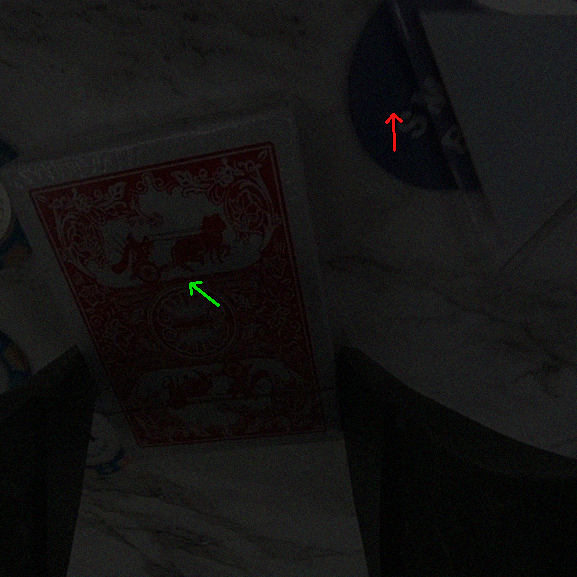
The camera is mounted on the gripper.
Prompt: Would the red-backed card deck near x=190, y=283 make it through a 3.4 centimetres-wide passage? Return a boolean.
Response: False

